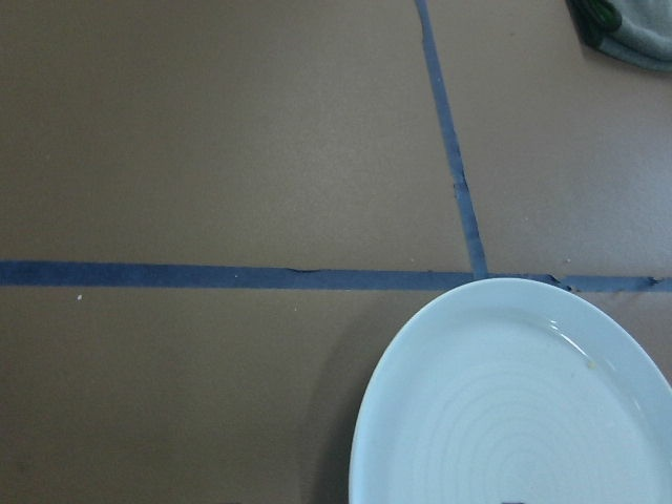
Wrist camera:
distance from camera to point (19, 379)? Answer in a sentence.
Its depth is about 16.6 centimetres.
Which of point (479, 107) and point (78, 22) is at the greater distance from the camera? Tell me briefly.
Looks like point (479, 107).
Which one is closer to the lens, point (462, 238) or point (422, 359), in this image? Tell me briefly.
Point (422, 359), by the look of it.
